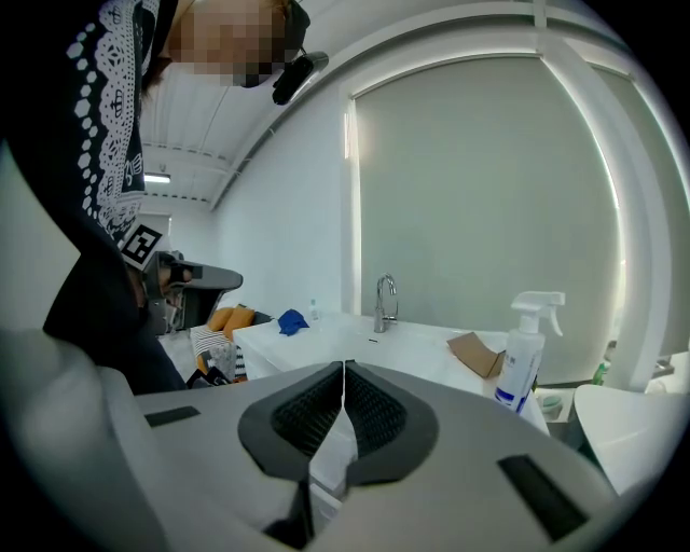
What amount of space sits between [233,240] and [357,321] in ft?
7.581

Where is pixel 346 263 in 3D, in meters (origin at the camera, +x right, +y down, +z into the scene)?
(0.008, -0.111, 0.931)

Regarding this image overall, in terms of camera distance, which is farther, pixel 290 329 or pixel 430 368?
pixel 290 329

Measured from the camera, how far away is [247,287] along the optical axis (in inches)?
69.82

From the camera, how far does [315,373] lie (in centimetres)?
8.6

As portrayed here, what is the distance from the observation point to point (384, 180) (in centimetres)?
88.4

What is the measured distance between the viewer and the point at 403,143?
77.8 cm

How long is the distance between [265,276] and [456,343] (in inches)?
60.72

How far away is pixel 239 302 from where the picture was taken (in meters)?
1.974

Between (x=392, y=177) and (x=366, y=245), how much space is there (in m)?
0.453

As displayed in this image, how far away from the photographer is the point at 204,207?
2.933m

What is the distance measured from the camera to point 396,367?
0.458 metres

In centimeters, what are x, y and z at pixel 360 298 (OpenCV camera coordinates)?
(9.9, 10.1, 103.4)

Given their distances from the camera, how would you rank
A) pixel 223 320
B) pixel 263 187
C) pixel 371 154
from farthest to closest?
pixel 223 320 > pixel 263 187 > pixel 371 154

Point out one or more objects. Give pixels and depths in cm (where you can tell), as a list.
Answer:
- curved chrome tap (380, 321): 68.5 cm
- blue label (506, 397)

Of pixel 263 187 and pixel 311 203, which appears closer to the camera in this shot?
pixel 311 203

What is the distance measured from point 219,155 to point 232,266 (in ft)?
5.889

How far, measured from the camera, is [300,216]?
1107mm
